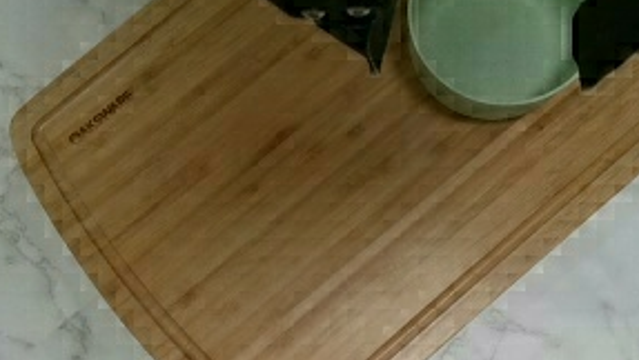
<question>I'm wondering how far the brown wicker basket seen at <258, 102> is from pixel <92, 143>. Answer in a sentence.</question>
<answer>I can't answer that: there isn't a brown wicker basket in the photo.</answer>
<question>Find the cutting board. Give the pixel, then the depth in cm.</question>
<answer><312, 245>, 43.7 centimetres</answer>
